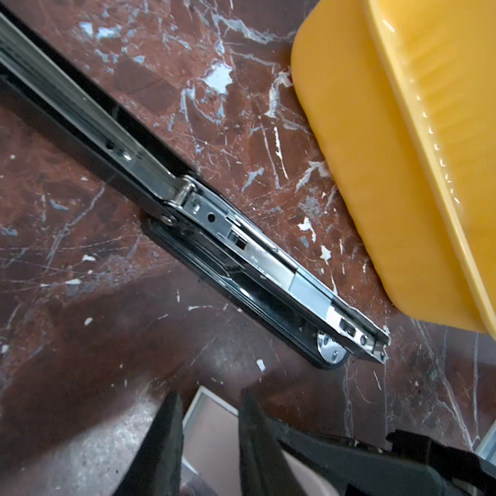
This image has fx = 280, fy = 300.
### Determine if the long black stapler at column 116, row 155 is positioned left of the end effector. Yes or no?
yes

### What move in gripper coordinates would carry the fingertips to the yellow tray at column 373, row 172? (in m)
0.099 to the right, 0.051 up, 0.103 forward

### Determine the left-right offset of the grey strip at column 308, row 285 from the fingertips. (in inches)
2.0 to the right

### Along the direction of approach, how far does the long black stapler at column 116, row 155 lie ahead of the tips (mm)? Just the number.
51

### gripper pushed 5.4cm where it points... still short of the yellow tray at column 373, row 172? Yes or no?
yes

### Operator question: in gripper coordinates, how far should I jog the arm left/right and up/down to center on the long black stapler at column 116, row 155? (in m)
0.035 to the left, 0.069 up

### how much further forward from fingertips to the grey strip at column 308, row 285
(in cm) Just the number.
5.8

